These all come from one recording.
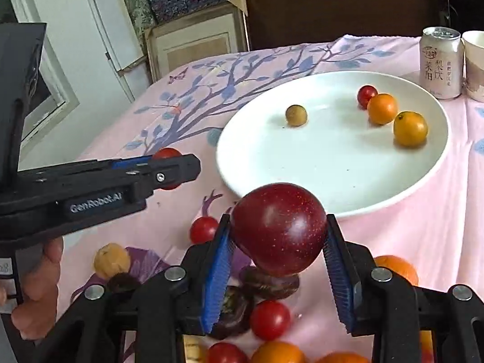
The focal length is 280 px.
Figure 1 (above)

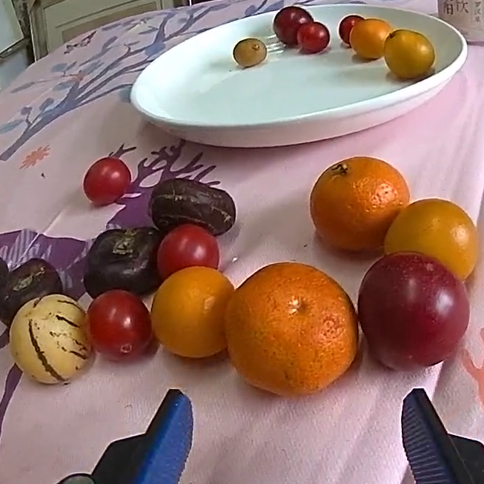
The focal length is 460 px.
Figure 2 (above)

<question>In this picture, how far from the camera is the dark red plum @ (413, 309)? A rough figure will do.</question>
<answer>Somewhere near 0.14 m.</answer>
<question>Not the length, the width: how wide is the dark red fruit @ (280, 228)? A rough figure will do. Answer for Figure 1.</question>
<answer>It's about 0.04 m across.</answer>
